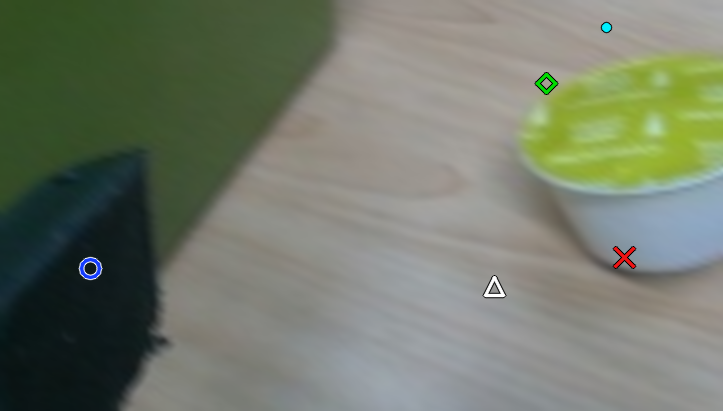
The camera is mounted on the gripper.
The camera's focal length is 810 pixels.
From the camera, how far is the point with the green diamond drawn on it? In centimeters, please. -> 22.1
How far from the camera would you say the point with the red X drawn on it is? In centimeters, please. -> 16.9
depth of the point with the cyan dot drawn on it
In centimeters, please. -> 23.5
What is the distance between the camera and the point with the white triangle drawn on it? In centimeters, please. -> 18.1
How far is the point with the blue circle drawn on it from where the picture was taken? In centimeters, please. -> 7.9
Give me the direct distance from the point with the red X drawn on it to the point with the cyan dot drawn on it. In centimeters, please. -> 9.4
